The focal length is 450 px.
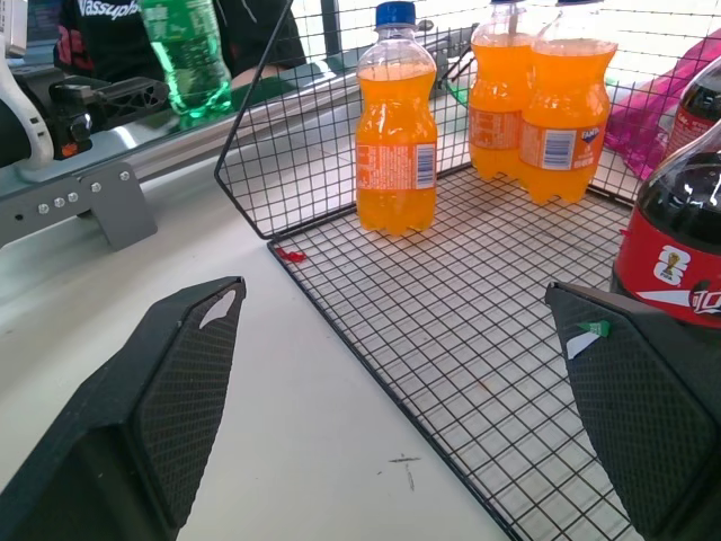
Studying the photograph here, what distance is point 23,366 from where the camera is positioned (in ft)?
0.926

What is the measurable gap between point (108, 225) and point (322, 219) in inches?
7.10

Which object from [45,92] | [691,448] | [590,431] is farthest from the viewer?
[45,92]

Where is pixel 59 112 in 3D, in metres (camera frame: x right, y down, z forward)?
(-0.210, -0.112, 0.310)

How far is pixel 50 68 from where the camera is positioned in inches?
12.14

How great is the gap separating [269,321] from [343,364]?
0.064 meters

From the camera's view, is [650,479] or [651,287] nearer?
[650,479]

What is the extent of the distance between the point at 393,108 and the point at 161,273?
0.219 meters

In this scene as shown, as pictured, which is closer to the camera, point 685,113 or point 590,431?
point 590,431

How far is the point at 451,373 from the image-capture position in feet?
0.801

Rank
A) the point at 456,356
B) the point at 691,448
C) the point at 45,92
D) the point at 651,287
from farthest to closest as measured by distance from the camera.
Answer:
the point at 45,92 > the point at 456,356 > the point at 651,287 > the point at 691,448

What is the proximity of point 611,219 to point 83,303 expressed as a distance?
411 millimetres

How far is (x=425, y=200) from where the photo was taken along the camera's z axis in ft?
1.081

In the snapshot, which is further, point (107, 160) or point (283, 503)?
point (107, 160)

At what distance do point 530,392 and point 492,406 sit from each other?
0.022 m

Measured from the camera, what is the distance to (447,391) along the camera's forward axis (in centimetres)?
23.5

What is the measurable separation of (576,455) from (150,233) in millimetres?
368

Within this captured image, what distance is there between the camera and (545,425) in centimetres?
21.4

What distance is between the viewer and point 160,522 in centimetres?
6.4

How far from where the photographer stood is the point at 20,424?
0.807 feet

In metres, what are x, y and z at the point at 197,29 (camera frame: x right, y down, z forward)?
(-0.144, -0.219, 0.401)

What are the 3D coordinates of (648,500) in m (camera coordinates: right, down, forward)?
(0.045, 0.036, 0.068)

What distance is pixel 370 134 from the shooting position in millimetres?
313
